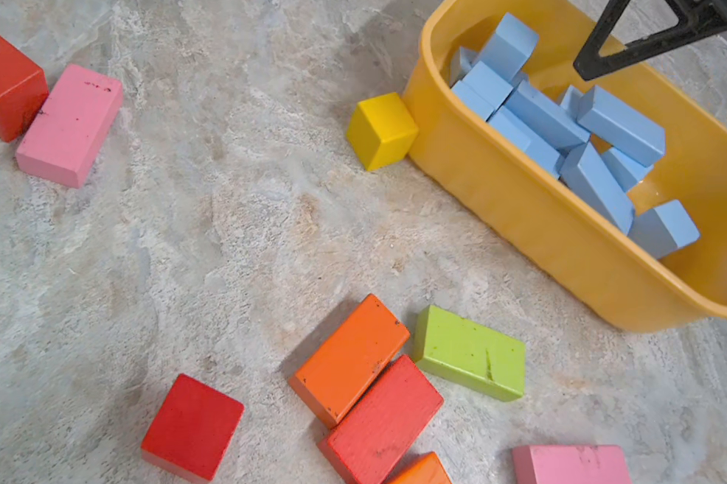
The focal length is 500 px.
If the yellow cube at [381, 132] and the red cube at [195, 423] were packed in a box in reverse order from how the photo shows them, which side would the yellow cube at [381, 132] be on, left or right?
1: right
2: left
2
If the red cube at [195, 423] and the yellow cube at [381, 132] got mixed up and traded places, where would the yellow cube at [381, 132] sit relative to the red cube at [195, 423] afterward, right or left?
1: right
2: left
2
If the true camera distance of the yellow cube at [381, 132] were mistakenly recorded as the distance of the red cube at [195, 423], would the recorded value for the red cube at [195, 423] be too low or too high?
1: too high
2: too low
1
